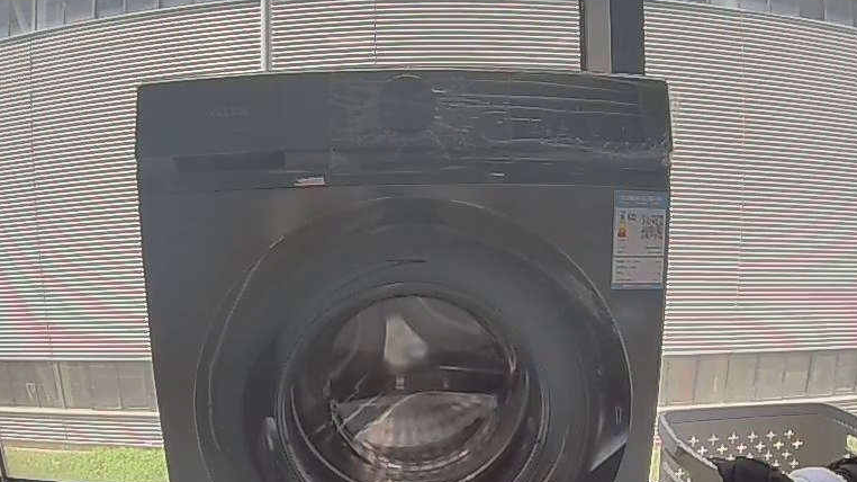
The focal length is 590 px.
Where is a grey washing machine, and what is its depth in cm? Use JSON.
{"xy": [408, 280], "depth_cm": 63.3}
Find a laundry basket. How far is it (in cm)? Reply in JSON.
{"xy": [791, 436], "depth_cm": 95.8}
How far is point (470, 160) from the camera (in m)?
0.597
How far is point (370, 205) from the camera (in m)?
0.608
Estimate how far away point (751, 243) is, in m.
1.151
